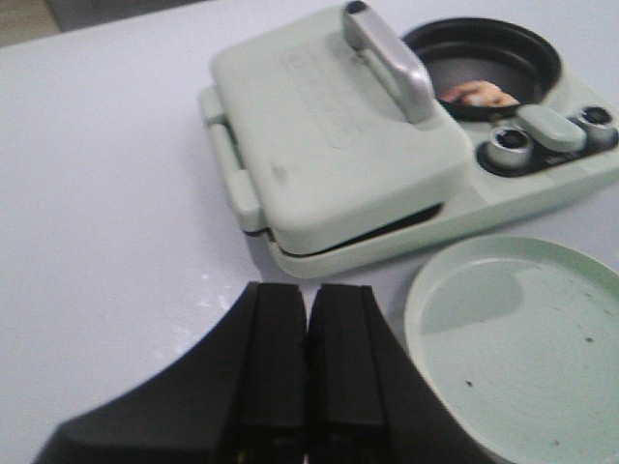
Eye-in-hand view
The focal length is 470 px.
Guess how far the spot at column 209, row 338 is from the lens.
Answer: 87 mm.
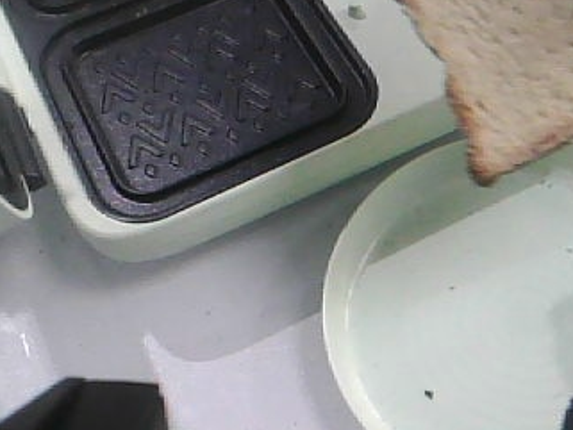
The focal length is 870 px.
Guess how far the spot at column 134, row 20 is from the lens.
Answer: 440 mm.
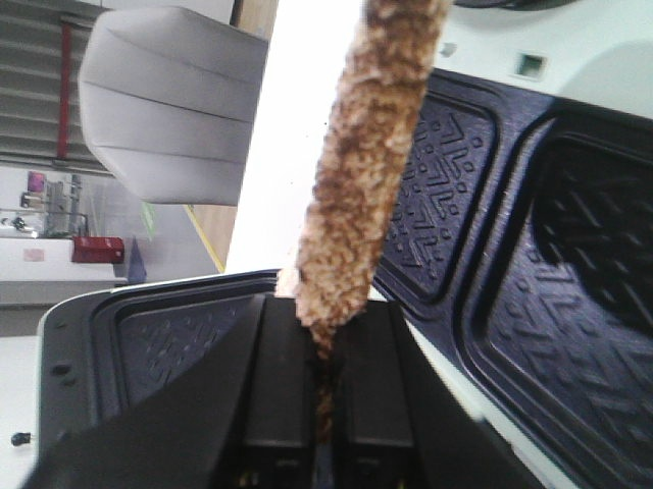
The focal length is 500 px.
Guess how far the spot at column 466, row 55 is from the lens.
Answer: 268 mm.
